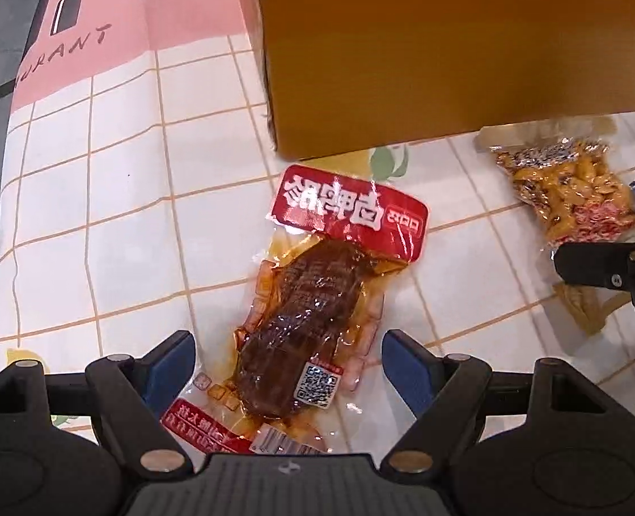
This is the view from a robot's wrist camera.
[request] Calculate the distance from the surface at [245, 194] to the surface at [328, 154].
1: 70 mm 2: 45 mm 3: 110 mm 4: 171 mm
[reply] 2
[request] How much farther into the scene does the surface at [83, 250] lie than the surface at [220, 485]?
1: 255 mm 2: 129 mm
[reply] 2
[request] Check: the surface at [245, 194] nearer than 120 mm to camera?
1: Yes 2: No
[reply] 2
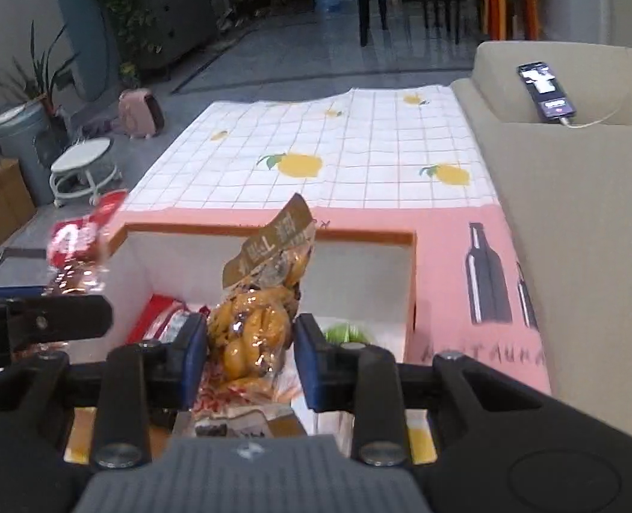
[request] Calculate the distance from the surface at [534, 173] to the surface at [445, 64].
1: 2124 mm 2: 1160 mm
[reply] 1
[request] How much farther into the scene does the surface at [508, 139] lie than the surface at [575, 207]?
1: 177 mm 2: 84 mm 3: 40 mm
[reply] 1
[request] Check: the surface at [386, 236] nearer than 160 mm to camera?
1: Yes 2: No
[reply] 2
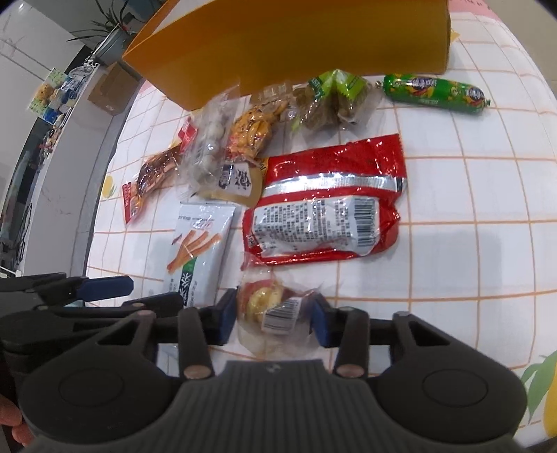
[request] Calculate the distance from the surface at [80, 194] to the surface at [169, 358].
1: 666 mm 2: 1472 mm 3: 990 mm
[reply] 2
[request] Check: the surface at [163, 32] nearer than 300 mm to camera?
1: Yes 2: No
[reply] 1
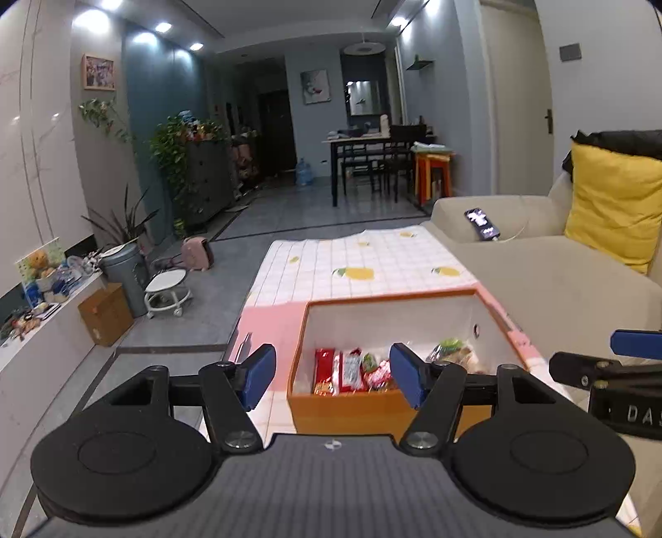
[request] Calculate the distance from the surface at [146, 65] to the surface at [136, 138].
1: 1484 mm 2: 856 mm
[reply] 2
[request] Check: the surface at [400, 217] nearer than 7000 mm to camera?
1: Yes 2: No
[reply] 1
